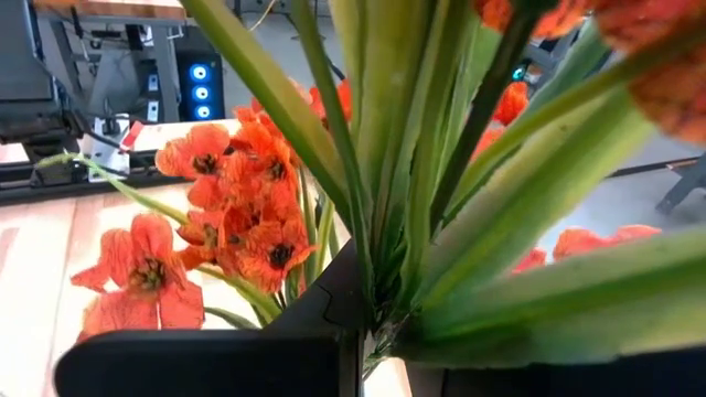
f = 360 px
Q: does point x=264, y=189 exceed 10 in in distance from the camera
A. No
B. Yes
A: A
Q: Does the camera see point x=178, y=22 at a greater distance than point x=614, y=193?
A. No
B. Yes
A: A
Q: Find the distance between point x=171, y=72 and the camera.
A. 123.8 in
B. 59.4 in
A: B
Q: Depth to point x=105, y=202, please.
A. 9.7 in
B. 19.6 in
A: B
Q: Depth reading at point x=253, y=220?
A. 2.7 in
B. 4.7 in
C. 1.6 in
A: B
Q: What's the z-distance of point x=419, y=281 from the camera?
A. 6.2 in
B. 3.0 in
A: B
